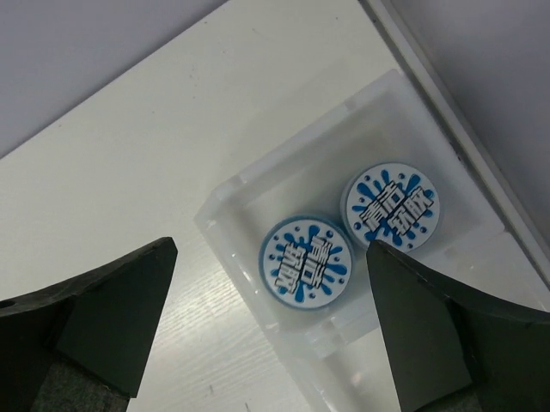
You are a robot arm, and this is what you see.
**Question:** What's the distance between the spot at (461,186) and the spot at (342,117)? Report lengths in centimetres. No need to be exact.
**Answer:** 8 centimetres

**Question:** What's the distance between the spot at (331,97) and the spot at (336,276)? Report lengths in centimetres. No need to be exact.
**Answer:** 16 centimetres

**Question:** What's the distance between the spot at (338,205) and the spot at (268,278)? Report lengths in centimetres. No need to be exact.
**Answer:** 10 centimetres

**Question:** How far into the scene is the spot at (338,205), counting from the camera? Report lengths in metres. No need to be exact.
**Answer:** 0.29 metres

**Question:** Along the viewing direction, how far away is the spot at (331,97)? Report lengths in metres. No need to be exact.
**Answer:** 0.29 metres

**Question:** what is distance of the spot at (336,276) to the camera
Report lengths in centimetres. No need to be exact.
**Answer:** 22 centimetres

